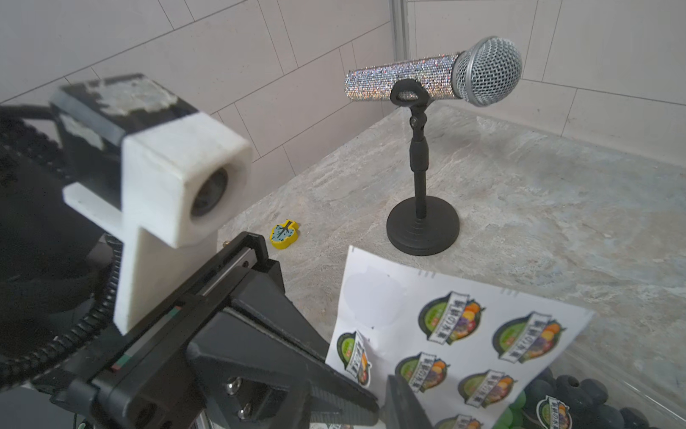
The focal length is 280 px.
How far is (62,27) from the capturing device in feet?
1.383

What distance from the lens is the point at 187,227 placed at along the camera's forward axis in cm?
8.9

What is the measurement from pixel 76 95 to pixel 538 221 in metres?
0.500

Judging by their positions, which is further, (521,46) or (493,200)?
(521,46)

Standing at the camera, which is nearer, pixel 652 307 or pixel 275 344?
pixel 275 344

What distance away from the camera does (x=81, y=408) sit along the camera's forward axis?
103 millimetres

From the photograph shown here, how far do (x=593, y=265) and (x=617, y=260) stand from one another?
29 mm

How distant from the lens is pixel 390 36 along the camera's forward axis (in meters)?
0.715

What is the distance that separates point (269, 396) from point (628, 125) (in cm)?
62.8

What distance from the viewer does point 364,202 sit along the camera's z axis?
54.4 centimetres

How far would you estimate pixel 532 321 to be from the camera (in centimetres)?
8.7

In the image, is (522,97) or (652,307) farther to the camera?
(522,97)

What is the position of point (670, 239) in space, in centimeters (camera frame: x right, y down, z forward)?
(41.8, 3.0, 35.6)

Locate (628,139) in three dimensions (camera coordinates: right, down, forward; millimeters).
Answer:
(469, -115, 466)

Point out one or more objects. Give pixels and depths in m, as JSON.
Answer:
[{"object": "sticker sheet", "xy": [392, 300], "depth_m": 0.096}]

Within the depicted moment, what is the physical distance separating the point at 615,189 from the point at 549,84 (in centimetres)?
21.0

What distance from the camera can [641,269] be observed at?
1.114 feet

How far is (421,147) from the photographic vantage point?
36.2 centimetres
